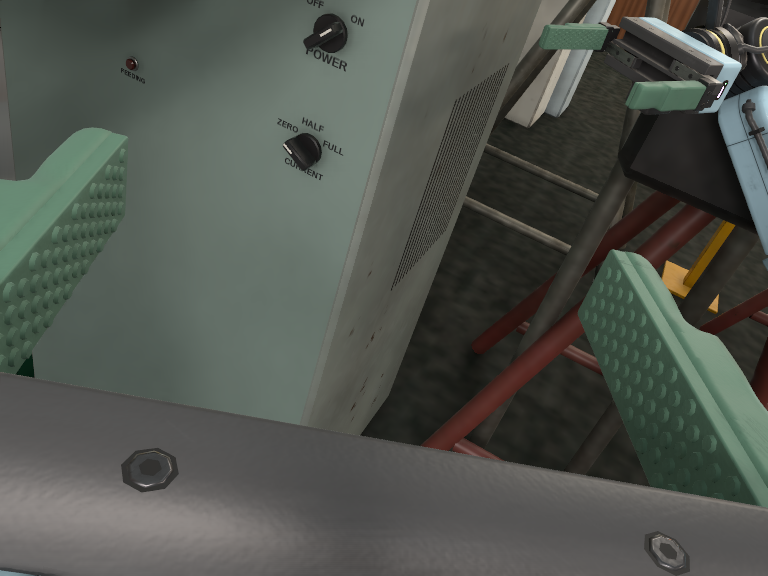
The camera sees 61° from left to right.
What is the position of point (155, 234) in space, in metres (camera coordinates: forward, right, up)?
(0.838, -0.293, 0.069)

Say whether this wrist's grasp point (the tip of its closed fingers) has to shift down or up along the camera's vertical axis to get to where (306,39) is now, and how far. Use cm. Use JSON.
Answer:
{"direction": "up", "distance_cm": 21.0}

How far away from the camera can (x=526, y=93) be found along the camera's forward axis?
9.796 ft

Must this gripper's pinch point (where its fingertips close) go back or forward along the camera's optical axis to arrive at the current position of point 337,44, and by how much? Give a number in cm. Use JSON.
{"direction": "forward", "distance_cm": 44.5}

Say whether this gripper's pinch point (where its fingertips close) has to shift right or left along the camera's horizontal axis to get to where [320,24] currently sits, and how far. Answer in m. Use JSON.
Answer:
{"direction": "left", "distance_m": 0.055}

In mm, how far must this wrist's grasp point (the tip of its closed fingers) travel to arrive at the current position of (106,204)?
57

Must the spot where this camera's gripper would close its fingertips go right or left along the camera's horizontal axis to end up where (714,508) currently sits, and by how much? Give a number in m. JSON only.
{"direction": "right", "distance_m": 0.039}

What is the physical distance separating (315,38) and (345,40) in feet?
0.096

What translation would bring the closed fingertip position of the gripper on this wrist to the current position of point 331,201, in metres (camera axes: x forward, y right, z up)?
(0.540, -0.053, 0.079)

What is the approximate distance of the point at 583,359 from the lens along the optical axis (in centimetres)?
153.3

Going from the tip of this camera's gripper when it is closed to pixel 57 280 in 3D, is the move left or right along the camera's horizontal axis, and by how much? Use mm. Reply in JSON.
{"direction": "left", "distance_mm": 53}

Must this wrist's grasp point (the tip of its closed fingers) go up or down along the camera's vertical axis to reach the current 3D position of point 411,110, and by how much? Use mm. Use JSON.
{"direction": "up", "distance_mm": 165}

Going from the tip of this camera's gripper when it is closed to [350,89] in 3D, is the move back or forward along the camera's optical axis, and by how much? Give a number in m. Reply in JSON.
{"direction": "forward", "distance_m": 0.469}

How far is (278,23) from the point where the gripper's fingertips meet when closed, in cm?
53.5

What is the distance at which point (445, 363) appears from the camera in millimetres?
1652

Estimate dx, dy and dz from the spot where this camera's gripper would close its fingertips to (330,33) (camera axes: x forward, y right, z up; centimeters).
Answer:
(42.1, -4.4, 21.0)

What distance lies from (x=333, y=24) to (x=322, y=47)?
3.3 cm

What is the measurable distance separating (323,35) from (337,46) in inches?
0.94

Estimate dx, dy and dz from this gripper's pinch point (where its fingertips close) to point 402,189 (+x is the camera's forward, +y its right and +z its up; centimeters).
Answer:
(61.2, 2.4, 10.2)

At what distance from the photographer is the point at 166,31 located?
682mm
